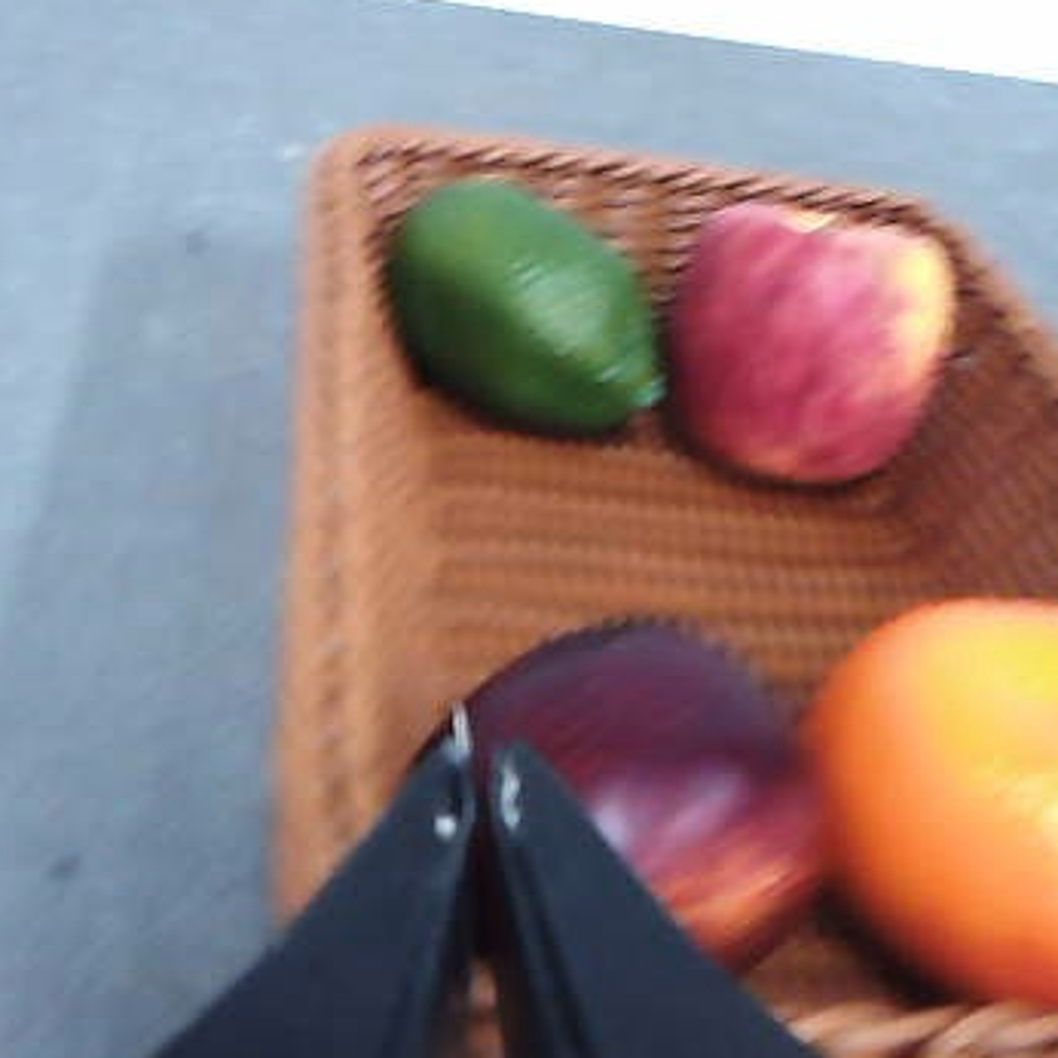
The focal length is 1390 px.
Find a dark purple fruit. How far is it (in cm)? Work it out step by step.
Pixel: (655, 778)
Opposite edges: (534, 652), (821, 885)
Apparent span = √((821 - 534)² + (885 - 652)²) = 370 px
Actual span ≈ 5.8 cm
Depth = focal length × actual span / apparent span = 1390 × 5.8 / 370 = 21.8 cm
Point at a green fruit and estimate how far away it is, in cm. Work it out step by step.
Pixel: (527, 304)
Opposite edges: (391, 232), (662, 399)
Apparent span = √((662 - 391)² + (399 - 232)²) = 318 px
Actual span ≈ 8.5 cm
Depth = focal length × actual span / apparent span = 1390 × 8.5 / 318 = 37.2 cm
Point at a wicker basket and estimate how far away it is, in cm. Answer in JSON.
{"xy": [319, 640], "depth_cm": 22.7}
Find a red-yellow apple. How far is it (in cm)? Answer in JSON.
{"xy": [808, 340], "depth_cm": 33.8}
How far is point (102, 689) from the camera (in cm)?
29.5
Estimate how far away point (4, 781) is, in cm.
27.3
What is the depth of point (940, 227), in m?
0.411
